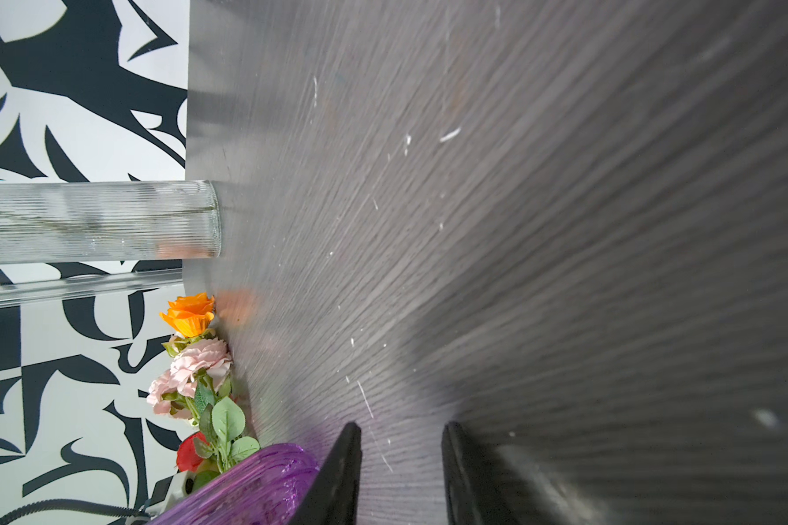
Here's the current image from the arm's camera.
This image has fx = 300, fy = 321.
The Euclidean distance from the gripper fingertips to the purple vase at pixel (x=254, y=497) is 13 cm.
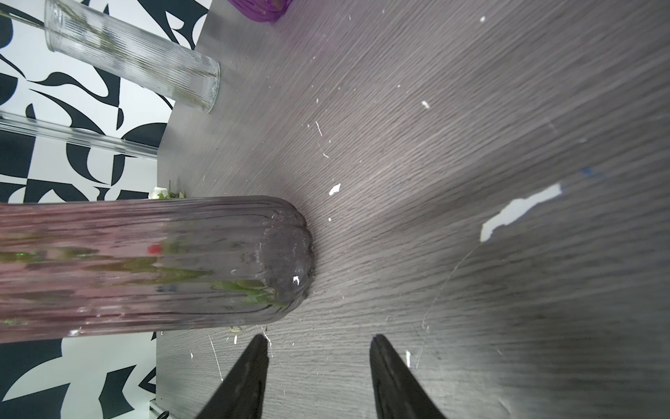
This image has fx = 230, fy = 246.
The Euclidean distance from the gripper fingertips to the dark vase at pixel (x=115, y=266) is 13 cm.
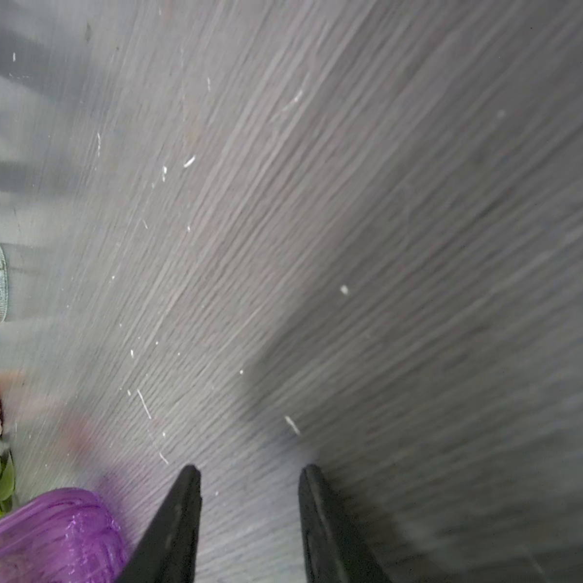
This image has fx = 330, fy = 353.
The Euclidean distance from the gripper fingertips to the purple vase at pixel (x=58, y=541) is 15 cm.
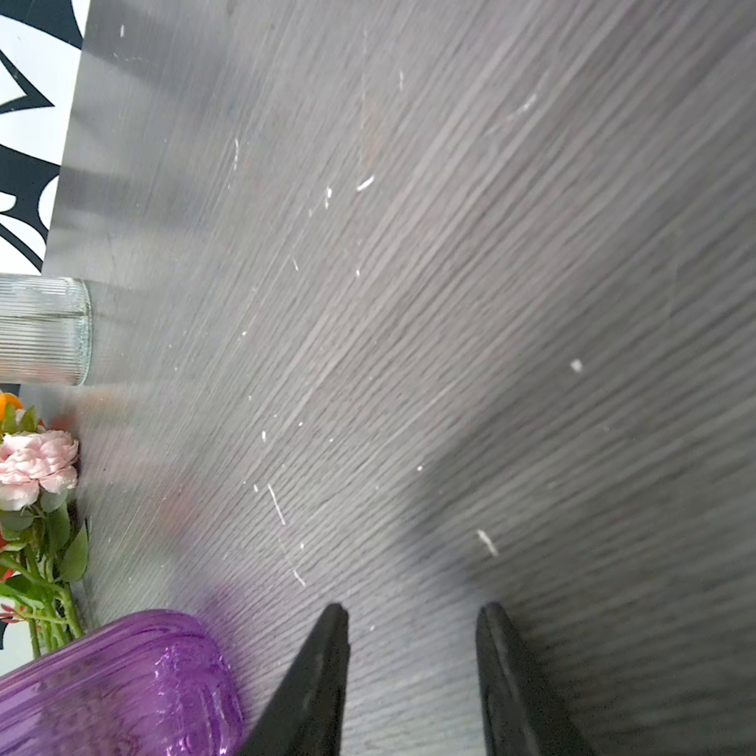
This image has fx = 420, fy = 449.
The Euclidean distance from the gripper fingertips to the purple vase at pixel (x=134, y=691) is 15 cm.
